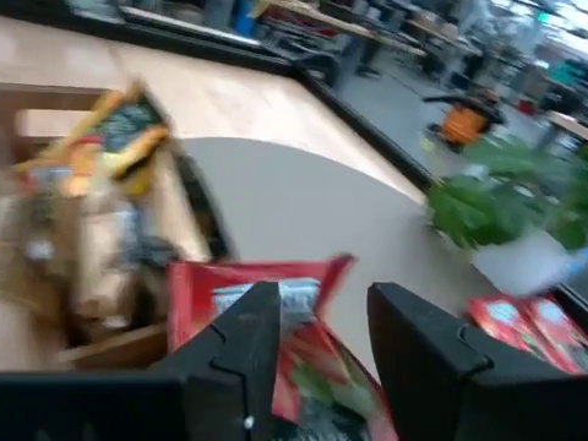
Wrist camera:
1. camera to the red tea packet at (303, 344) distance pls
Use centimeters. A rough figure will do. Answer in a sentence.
The red tea packet at (303, 344) appears at a camera distance of 12 cm.
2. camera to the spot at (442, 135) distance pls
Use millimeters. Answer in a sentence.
In this image, the depth of the spot at (442, 135) is roughly 3714 mm.
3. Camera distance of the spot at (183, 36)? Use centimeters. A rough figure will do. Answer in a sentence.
From the viewpoint of this photo, the spot at (183, 36) is 55 cm away.
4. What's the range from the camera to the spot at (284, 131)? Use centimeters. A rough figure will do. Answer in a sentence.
The spot at (284, 131) has a depth from the camera of 47 cm.
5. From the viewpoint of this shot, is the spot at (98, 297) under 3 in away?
no
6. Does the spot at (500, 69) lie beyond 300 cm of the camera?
yes
